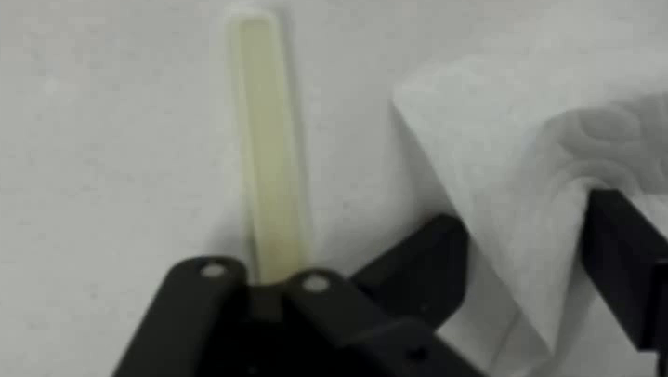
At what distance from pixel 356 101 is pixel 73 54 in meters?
0.052

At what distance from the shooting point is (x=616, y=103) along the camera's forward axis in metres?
0.148

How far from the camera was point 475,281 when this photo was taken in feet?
0.522

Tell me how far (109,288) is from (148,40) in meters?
0.048

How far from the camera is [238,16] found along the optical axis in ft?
0.413

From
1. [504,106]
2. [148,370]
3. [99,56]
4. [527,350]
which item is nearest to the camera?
[148,370]

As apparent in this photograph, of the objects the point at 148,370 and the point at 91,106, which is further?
the point at 91,106

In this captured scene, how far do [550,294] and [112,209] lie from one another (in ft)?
0.327

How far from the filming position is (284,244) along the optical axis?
5.61 inches

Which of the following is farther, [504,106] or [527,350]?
[527,350]

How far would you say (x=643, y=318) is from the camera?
138 millimetres

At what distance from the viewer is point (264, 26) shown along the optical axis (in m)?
0.128

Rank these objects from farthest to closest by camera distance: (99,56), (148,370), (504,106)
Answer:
1. (504,106)
2. (99,56)
3. (148,370)

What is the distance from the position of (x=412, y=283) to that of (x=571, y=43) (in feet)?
0.223

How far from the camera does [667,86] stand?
0.150m

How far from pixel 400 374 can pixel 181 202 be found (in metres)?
0.060

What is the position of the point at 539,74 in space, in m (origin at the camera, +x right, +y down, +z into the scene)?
(0.045, -0.025, 0.145)

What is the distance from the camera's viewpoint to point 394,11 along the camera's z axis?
5.28 inches

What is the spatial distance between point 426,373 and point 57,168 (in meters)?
0.076

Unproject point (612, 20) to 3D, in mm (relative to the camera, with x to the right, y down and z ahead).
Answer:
(63, -38, 147)

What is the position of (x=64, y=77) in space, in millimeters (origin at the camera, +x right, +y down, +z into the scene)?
(-46, -19, 121)

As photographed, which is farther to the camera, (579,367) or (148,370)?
(579,367)

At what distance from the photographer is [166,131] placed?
12.9cm
